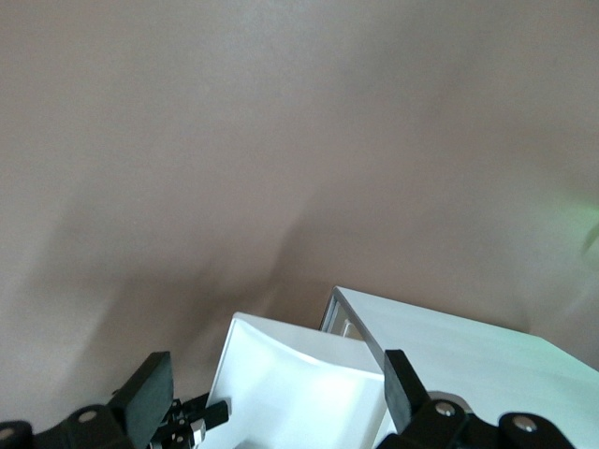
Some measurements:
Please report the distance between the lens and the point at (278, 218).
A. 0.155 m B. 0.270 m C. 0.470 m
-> C.
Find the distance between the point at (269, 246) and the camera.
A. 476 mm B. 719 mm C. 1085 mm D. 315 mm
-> A.
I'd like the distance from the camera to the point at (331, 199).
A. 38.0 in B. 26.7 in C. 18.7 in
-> C.
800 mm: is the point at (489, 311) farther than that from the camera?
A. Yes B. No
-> B.
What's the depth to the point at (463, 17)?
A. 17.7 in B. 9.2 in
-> A.
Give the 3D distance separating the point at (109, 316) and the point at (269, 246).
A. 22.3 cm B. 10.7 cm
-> A.
